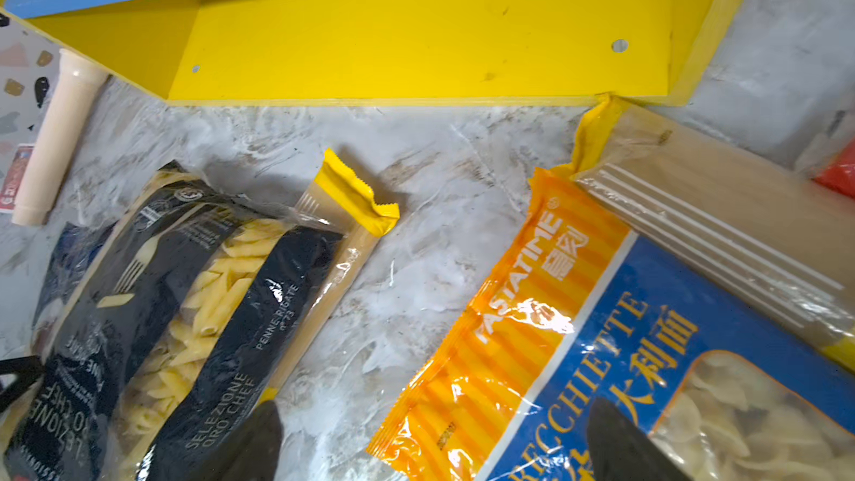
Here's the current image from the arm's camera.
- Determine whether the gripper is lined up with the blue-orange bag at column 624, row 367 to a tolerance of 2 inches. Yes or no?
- No.
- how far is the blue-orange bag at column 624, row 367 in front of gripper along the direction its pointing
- ~2.3 inches.
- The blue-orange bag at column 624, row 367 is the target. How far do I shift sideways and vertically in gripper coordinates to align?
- 3.6 inches right, 1.9 inches down.
